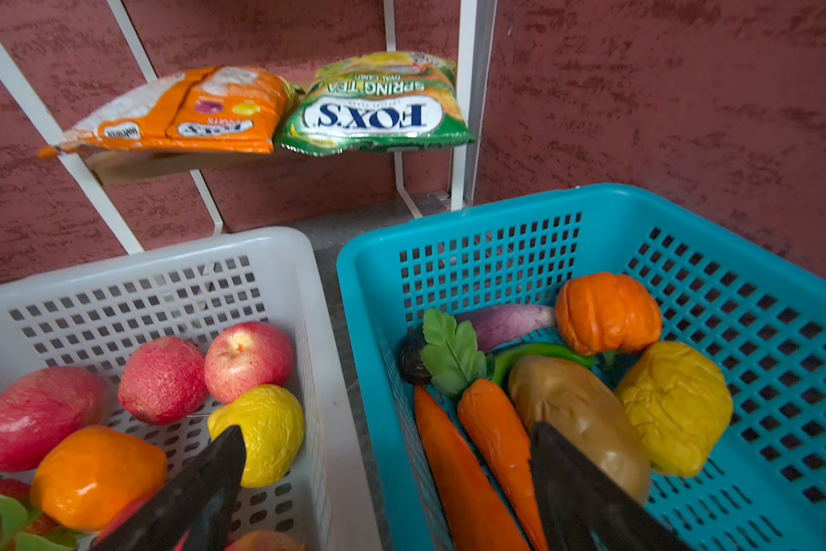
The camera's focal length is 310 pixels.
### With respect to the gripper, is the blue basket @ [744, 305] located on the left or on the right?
right

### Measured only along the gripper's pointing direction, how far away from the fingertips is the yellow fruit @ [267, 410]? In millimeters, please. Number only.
70

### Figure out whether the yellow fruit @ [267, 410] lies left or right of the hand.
left

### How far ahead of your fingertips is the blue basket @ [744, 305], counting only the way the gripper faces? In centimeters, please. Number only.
9.8

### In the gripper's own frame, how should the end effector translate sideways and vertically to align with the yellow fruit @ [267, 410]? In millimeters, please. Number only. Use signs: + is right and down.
(-69, 69)

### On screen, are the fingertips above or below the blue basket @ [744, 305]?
below

